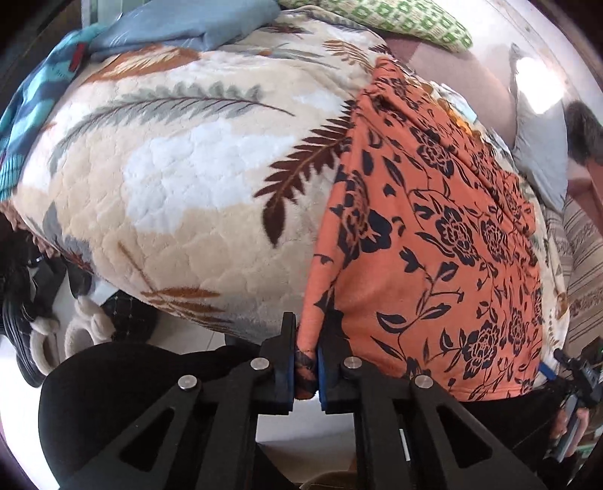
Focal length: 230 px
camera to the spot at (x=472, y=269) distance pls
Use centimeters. ~19.6 cm
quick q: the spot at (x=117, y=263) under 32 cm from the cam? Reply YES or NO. YES
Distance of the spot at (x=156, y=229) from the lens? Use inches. ~5.3 in
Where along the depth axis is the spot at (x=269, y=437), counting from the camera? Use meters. ~0.444 m
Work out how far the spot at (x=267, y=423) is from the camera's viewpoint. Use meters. ~0.458 m
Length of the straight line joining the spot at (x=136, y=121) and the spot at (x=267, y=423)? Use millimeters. ~615 mm
